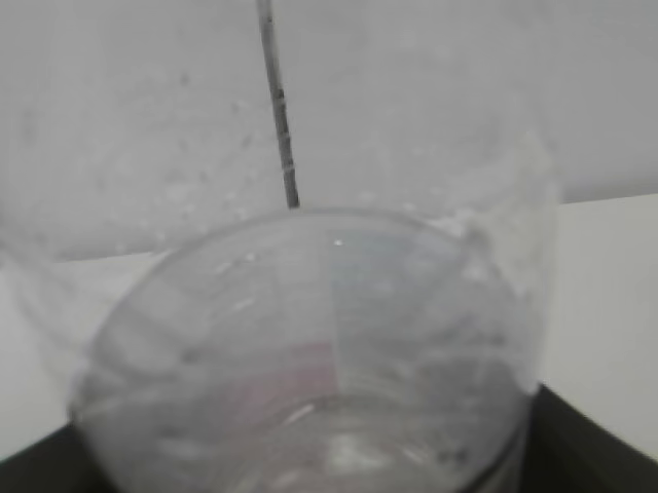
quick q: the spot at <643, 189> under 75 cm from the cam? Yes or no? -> yes
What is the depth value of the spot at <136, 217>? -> about 35.1 cm
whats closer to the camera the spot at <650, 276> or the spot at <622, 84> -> the spot at <650, 276>
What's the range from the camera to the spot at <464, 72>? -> about 30.8 cm
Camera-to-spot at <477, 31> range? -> about 29.5 cm
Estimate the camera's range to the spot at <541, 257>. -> about 29.4 cm
